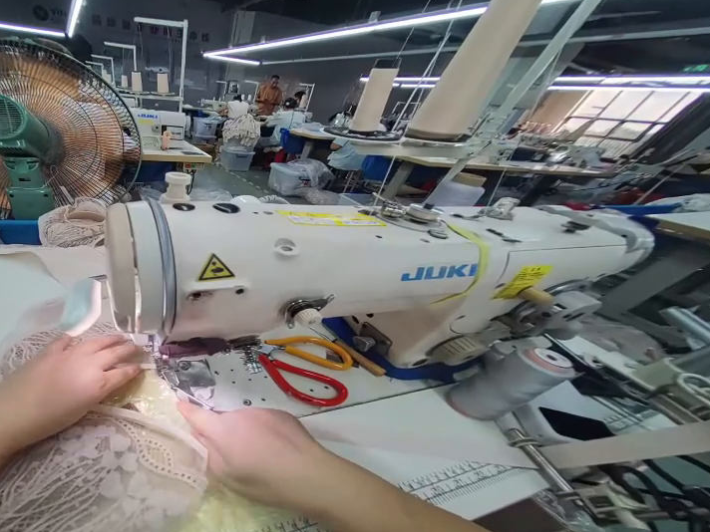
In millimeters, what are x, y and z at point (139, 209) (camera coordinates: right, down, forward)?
(-111, -43, 145)

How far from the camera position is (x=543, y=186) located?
15.277ft

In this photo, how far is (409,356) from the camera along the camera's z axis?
0.397 m

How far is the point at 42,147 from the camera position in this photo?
17.60 inches

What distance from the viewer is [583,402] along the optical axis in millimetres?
491

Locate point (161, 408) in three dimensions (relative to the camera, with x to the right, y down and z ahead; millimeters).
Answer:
(-167, 179, 247)

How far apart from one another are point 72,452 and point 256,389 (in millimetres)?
186

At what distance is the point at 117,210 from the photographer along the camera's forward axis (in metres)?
0.141

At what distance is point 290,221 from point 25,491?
0.987 ft

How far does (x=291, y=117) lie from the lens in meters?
4.319

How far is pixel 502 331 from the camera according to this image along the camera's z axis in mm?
431

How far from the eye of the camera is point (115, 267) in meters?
0.128

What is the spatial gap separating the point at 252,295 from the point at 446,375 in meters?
0.362

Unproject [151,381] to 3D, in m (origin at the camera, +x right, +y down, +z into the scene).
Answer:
(-0.191, 0.159, 0.266)

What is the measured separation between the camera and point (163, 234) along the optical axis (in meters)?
0.142
